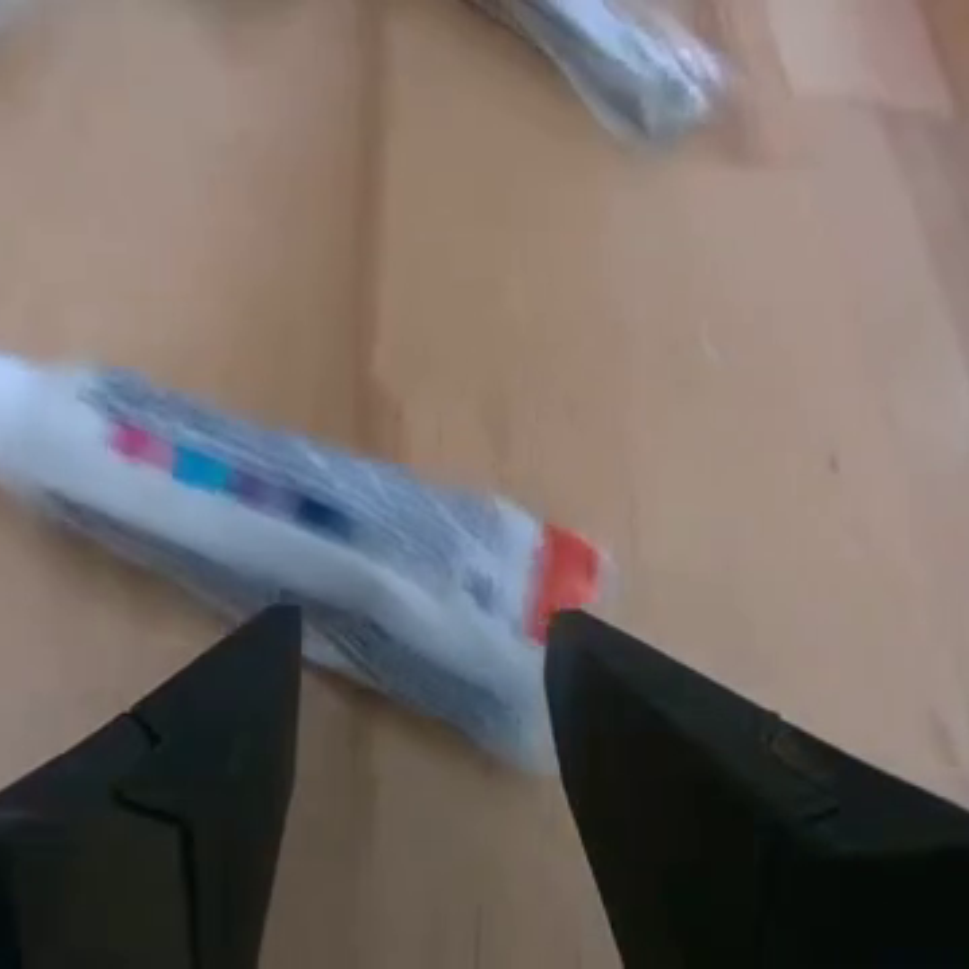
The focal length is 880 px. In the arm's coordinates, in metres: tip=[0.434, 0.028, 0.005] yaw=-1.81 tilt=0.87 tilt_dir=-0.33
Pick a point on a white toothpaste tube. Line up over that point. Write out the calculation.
White toothpaste tube: pixel (232, 512)
Where the gripper would land: (443, 642)
Offset right in the picture ≈ -0.027 m
Offset up in the picture ≈ 0.013 m
Picture right, in the arm's axes = (cos(yaw), sin(yaw)) = (cos(-1.81), sin(-1.81)) = (-0.237, -0.972)
Picture up, in the arm's axes = (-sin(yaw), cos(yaw)) = (0.972, -0.237)
Move = offset right × picture right + offset up × picture up = -0.027 × (-0.237, -0.972) + 0.013 × (0.972, -0.237) = (0.019, 0.023) m
Goal = tip + move = (0.434, 0.028) + (0.019, 0.023) = (0.453, 0.051) m
Length of the move = √(0.019² + 0.023²) = 0.030 m
Already lined up (within 0.02 m)? 0.030 ≥ 0.02, so no
